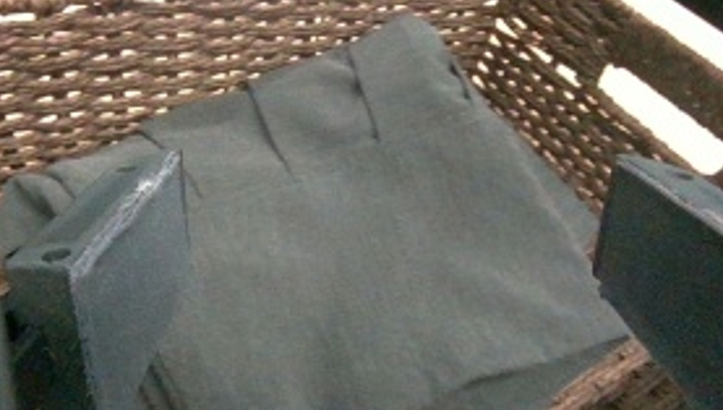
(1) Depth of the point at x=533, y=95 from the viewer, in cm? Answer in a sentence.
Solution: The estimated depth of the point at x=533, y=95 from the camera is 36.9 cm.
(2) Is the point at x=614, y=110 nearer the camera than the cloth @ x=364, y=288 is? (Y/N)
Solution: N
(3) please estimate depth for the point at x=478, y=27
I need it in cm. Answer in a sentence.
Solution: The camera is separated from the point at x=478, y=27 by 37.0 cm.
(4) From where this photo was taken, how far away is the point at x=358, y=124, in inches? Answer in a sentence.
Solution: From where the picture was taken, the point at x=358, y=124 is about 10.8 in away.
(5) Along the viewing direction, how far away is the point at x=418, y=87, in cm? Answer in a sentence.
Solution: The point at x=418, y=87 is at a depth of 27.5 cm.
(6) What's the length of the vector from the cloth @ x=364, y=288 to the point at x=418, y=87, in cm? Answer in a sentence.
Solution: Taking depth into account, the cloth @ x=364, y=288 and the point at x=418, y=87 are 10.2 cm apart.
